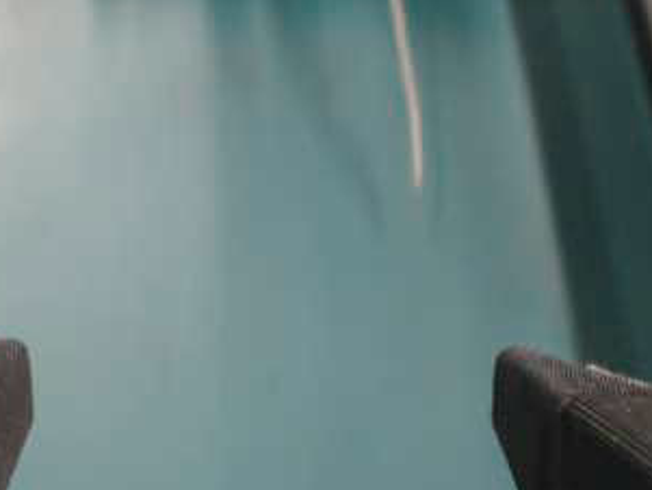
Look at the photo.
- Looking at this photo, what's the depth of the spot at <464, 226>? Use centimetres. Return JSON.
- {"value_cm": 36.8}
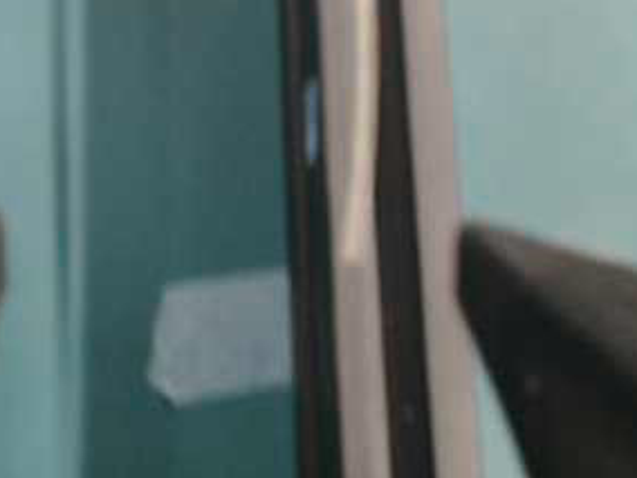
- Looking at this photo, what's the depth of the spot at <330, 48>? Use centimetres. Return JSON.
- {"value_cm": 19.6}
